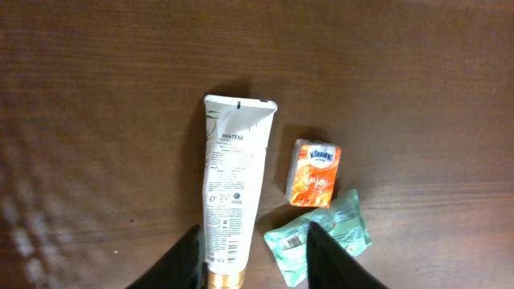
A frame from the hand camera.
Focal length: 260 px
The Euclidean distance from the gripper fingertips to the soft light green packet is 24.4cm.
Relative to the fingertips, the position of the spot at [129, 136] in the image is higher.
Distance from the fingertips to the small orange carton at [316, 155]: 20.9cm.
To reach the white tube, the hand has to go left.
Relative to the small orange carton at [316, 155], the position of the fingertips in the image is lower.
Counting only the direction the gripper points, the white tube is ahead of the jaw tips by 17.7cm.
